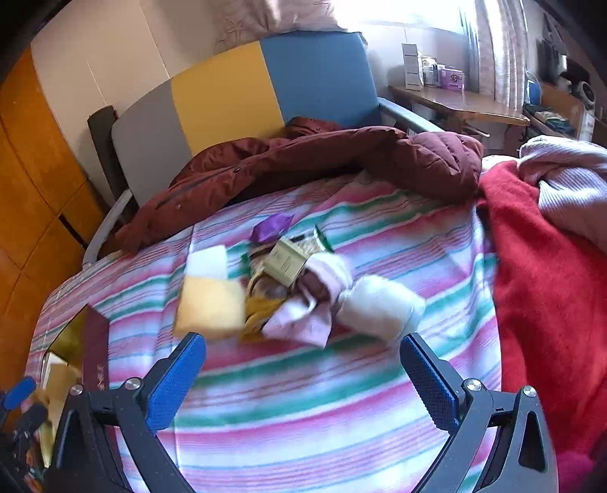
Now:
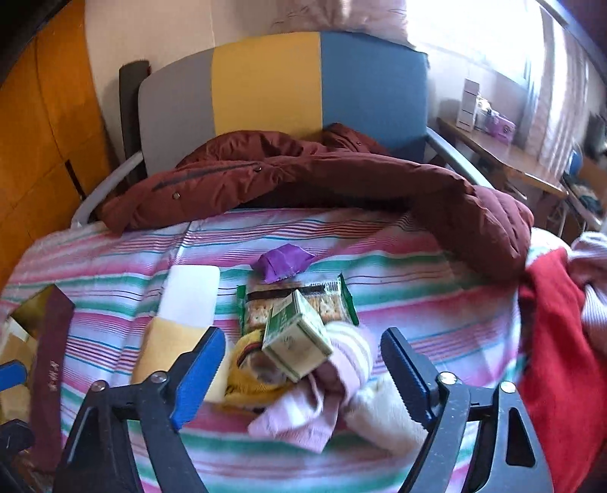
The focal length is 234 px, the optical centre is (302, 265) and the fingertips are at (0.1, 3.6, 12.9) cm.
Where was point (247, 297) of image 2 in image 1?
[250, 258]
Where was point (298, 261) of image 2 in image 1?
[281, 222]
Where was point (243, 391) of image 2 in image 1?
[257, 311]
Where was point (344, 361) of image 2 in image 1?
[322, 269]
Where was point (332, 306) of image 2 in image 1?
[312, 246]
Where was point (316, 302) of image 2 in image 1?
[300, 246]
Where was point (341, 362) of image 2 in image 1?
[321, 272]
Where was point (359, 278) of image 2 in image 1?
[331, 225]
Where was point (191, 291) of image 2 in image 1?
[206, 272]
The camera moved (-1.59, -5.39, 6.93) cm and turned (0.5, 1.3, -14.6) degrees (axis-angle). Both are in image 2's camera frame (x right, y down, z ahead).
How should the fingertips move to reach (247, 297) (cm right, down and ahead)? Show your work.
Same point in image 1: (250, 258)
Lens distortion: small
With the camera's turn undone = (250, 258) rotated by (-0.5, -1.3, 14.6) degrees = (248, 246)
Disparity in y = 246 - 297 = -51 px
Pixels from centre = 246 - 265 = -19 px
Depth = (focal length * move down - pixels from centre * move ahead) / disparity = (234 * (-5.39) - (-19) * 6.93) / (-51) = (-1261.26 - (-131.67)) / (-51) = -1129.59 / (-51) = 22.1 cm
Right of the camera = (x - centre x) * depth / focal length = (247 - 302) * 22.1 / 234 = -5.2 cm
Down from the camera = (y - centre y) * depth / focal length = (297 - 265) * 22.1 / 234 = 3.0 cm
From the fingertips = (right, down, depth) - fingertips = (-5.2, 3.0, 22.1) - (0.1, 3.6, 12.9) = (-5.3, -0.6, 9.2) cm
Would closing now pinch that exact spot? no
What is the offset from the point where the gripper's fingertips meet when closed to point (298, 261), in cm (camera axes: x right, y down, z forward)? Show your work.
Same point in image 1: (281, 222)
Lens distortion: small
With the camera's turn undone = (281, 222) rotated by (-0.5, -1.3, 14.6) degrees = (287, 219)
Disparity in y = 219 - 261 = -42 px
Pixels from centre = 219 - 265 = -46 px
Depth = (focal length * move down - pixels from centre * move ahead) / disparity = (234 * (-5.39) - (-46) * 6.93) / (-42) = (-1261.26 - (-318.78)) / (-42) = -942.48 / (-42) = 22.4 cm
Right of the camera = (x - centre x) * depth / focal length = (298 - 302) * 22.4 / 234 = -0.4 cm
Down from the camera = (y - centre y) * depth / focal length = (261 - 265) * 22.4 / 234 = -0.4 cm
From the fingertips = (right, down, depth) - fingertips = (-0.4, -0.4, 22.4) - (0.1, 3.6, 12.9) = (-0.5, -4.0, 9.5) cm
Would closing now pinch that exact spot? no
